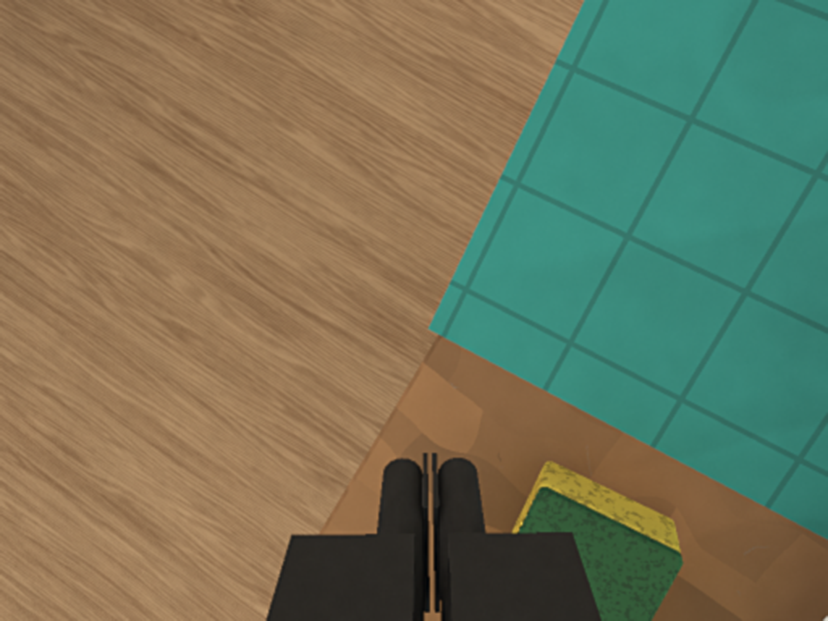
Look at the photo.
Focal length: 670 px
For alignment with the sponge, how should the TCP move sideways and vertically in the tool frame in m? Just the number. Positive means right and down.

0.068, 0.085

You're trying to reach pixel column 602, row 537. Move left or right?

right

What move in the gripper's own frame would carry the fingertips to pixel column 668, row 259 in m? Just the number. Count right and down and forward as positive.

0.093, -0.011, 0.145

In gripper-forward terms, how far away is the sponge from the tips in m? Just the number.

0.101

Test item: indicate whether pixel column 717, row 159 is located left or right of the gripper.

right

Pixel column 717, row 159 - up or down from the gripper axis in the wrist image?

up

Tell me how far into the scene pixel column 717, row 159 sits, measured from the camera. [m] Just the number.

0.251

